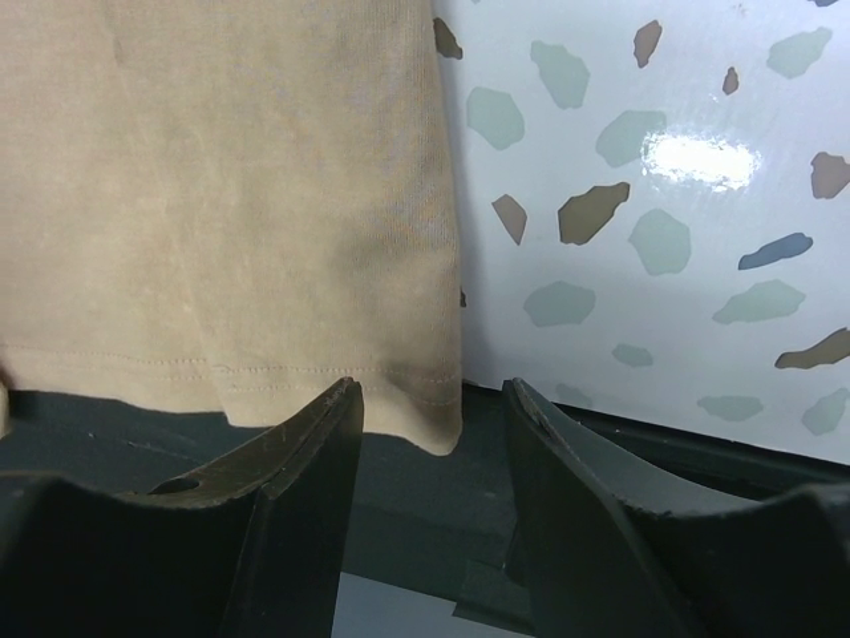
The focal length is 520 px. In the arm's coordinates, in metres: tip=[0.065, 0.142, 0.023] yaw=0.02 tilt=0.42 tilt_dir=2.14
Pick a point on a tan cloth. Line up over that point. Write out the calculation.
Tan cloth: pixel (229, 233)
Where the gripper would land: (440, 365)
Error right in the image: about -0.066 m
Error up in the image: about 0.036 m
Image right, in the arm's axes = (cos(yaw), sin(yaw)) = (cos(0.02), sin(0.02)) = (1.000, 0.020)
Image up, in the arm's axes = (-sin(yaw), cos(yaw)) = (-0.020, 1.000)
Move = error right * image right + error up * image up = -0.066 * (1.000, 0.020) + 0.036 * (-0.020, 1.000) = (-0.067, 0.035) m
New position = tip + move = (0.065, 0.142) + (-0.067, 0.035) = (-0.002, 0.177) m
Distance to move = sqrt((-0.067)^2 + 0.035^2) = 0.076 m
Already lined up (within 0.02 m)? 0.076 >= 0.02, so no
